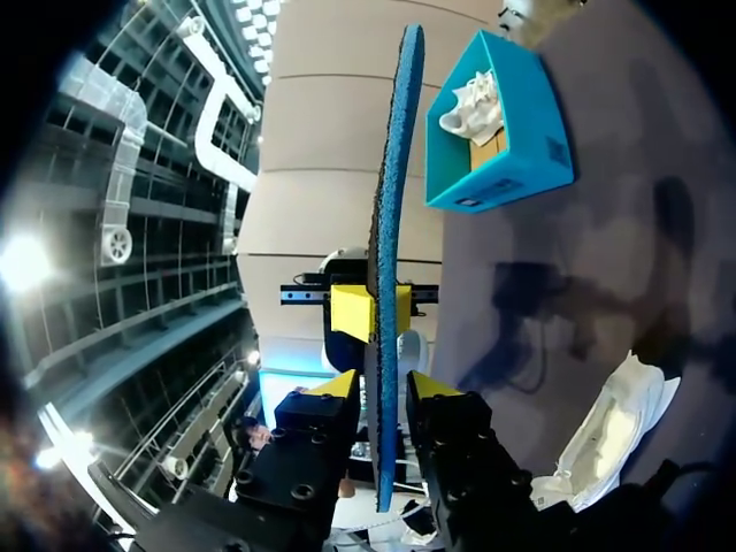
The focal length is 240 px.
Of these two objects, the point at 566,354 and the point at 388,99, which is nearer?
the point at 566,354

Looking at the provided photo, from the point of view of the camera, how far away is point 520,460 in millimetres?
325

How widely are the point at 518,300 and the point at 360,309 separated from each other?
42.4 centimetres

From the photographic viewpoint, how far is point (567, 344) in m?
0.290

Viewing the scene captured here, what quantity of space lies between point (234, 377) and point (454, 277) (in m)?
6.585

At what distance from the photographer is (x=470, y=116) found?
415 mm

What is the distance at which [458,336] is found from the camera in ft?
2.288

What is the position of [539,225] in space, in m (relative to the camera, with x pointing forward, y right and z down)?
(0.365, 0.282, -0.103)

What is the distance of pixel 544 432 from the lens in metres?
0.291

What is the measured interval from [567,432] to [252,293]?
1.835 metres

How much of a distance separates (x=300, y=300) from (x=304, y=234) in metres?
1.456

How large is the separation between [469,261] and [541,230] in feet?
0.953

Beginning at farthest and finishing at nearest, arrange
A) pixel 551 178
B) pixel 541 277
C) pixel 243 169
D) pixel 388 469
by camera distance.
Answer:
pixel 243 169, pixel 541 277, pixel 551 178, pixel 388 469

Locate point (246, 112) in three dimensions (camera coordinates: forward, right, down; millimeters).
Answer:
(3984, -3270, -4063)

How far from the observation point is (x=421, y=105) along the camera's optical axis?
1.458 m

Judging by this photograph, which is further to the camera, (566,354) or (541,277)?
(541,277)

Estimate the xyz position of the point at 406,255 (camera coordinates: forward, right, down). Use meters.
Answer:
(1.607, 0.149, -0.181)

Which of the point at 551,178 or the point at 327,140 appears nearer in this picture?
the point at 551,178

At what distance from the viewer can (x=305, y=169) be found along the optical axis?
164.2cm

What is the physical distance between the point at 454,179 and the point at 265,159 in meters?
1.611

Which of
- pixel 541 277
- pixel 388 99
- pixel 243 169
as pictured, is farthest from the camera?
pixel 243 169

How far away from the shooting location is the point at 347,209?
63.73 inches

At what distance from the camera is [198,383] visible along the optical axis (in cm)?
394.8
